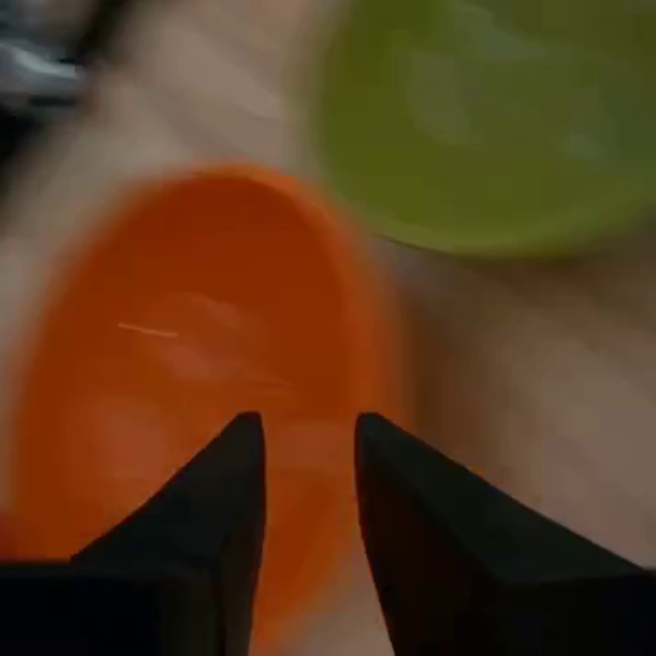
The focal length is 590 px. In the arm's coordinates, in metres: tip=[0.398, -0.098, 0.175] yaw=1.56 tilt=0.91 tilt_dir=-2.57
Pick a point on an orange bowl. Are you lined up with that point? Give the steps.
Orange bowl: pixel (215, 319)
Where the gripper would land if lowered vertically: (526, 497)
Offset right in the image ~ -0.139 m
Offset up in the image ~ 0.101 m
Image right, in the arm's axes = (cos(yaw), sin(yaw)) = (cos(1.56), sin(1.56)) = (0.011, 1.000)
Image up, in the arm's axes = (-sin(yaw), cos(yaw)) = (-1.000, 0.011)
Move = offset right * image right + offset up * image up = -0.139 * (0.011, 1.000) + 0.101 * (-1.000, 0.011) = (-0.103, -0.138) m
New position = tip + move = (0.398, -0.098) + (-0.103, -0.138) = (0.295, -0.236) m
Length of the move = sqrt((-0.103)**2 + (-0.138)**2) = 0.172 m
Lined up (within 0.02 m)? 0.172 >= 0.02, so no
